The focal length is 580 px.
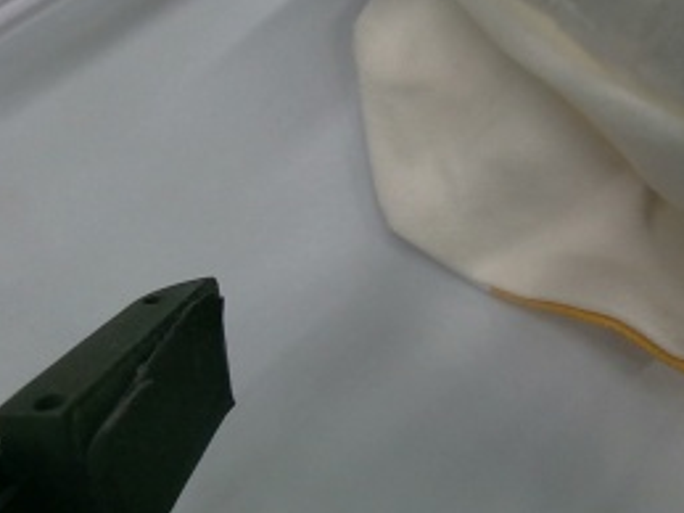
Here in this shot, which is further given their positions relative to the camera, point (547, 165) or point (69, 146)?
point (69, 146)

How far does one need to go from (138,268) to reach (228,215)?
0.03 metres

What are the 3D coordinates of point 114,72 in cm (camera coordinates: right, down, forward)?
(-6.0, -5.0, 16.6)

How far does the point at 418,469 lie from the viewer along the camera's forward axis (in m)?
0.15

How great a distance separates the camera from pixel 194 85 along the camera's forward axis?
0.540 feet

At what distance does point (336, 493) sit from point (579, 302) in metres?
0.08

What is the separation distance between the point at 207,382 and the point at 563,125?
0.11 m

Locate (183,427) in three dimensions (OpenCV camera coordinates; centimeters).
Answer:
(-2.1, 2.3, 8.2)

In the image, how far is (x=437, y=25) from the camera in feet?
0.48

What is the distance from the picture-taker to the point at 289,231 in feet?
0.52

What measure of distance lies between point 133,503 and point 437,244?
0.10 m

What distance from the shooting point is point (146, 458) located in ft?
0.24

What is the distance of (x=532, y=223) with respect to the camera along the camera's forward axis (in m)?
0.15

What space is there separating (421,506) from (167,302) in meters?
0.10

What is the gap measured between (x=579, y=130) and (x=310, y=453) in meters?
0.11

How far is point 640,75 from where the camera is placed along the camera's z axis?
0.10m

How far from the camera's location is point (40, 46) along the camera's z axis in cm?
16.7

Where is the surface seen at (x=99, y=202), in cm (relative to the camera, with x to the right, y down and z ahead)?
(-6.3, -1.4, 16.2)

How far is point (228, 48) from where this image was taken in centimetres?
16.5
